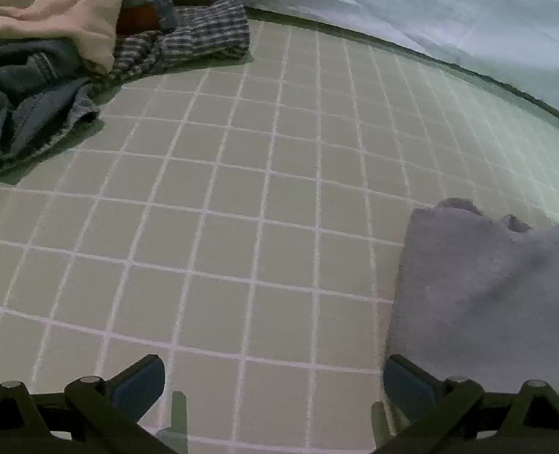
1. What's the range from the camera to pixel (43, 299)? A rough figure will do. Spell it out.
Seventeen centimetres
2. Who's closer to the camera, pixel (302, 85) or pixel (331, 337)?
Pixel (331, 337)
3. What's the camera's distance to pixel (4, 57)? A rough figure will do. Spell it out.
Twenty centimetres
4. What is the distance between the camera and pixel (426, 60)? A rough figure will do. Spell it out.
Forty-five centimetres
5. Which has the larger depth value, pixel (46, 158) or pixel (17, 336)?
Pixel (46, 158)
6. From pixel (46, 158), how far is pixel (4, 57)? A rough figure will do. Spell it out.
Ten centimetres
